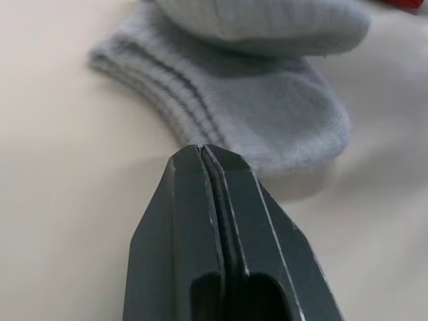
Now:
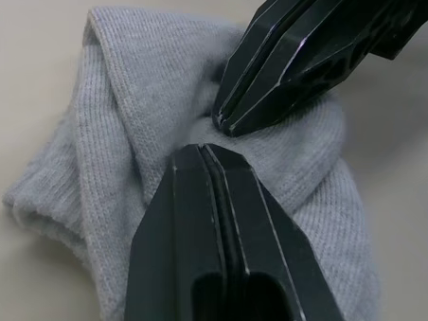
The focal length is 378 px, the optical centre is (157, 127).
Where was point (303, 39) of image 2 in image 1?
moved
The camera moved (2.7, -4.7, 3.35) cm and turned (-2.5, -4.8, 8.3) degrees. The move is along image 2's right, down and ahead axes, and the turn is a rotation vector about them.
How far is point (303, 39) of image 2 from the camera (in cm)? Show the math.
In image 1: it moved, so can't triangulate
Estimated depth ≈ 10.9 cm
